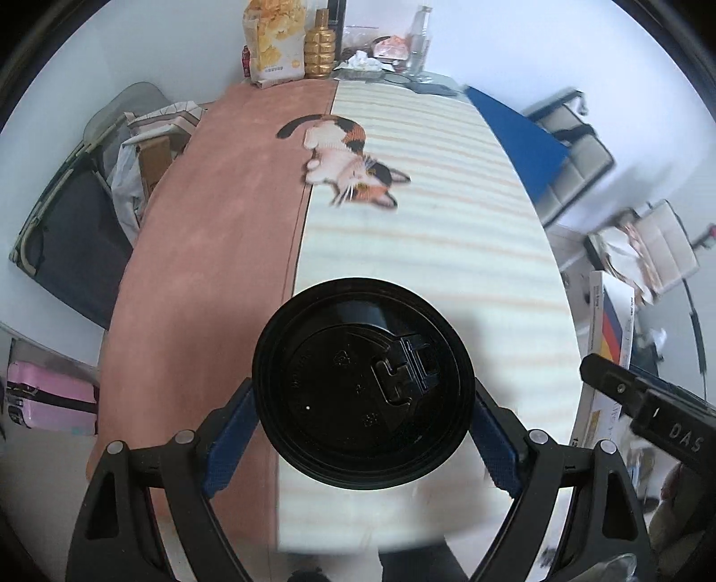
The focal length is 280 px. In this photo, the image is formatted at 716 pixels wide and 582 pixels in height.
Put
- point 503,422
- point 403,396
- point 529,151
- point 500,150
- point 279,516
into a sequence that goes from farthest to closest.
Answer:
1. point 529,151
2. point 500,150
3. point 279,516
4. point 403,396
5. point 503,422

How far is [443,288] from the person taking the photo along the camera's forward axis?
349mm

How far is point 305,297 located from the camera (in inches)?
4.10

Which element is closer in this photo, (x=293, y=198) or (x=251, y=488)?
(x=251, y=488)

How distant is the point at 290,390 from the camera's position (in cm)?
10.2

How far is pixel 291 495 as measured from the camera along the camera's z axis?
23.3 cm

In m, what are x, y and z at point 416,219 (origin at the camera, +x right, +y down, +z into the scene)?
(0.082, -0.128, 0.391)

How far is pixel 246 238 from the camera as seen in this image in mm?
348

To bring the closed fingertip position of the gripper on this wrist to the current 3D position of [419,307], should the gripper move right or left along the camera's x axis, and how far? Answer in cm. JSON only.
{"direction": "right", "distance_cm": 2.2}

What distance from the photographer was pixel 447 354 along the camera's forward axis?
10.2 centimetres

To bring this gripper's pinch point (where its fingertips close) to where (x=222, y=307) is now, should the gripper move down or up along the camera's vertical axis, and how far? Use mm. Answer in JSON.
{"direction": "up", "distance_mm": 32}

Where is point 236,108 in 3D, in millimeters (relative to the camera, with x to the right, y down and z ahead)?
(-309, -487, 502)

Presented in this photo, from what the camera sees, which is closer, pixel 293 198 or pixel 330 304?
pixel 330 304

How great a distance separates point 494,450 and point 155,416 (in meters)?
0.344

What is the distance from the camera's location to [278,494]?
23.2cm

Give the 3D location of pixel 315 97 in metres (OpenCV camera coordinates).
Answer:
(-0.113, -0.511, 0.532)

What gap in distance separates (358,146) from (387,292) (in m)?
0.452

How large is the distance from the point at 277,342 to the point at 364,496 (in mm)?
235

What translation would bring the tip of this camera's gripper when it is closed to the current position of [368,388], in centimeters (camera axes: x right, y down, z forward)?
(0.3, -0.3, -2.9)

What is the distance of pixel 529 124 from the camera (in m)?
0.659

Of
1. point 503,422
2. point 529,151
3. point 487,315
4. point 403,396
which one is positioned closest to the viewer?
point 503,422

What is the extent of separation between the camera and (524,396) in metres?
0.302

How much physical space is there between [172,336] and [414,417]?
0.314 m

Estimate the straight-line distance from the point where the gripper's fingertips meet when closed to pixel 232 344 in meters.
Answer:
0.218

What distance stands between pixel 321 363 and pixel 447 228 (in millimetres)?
351

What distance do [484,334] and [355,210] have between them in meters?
0.249

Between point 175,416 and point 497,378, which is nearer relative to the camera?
point 175,416
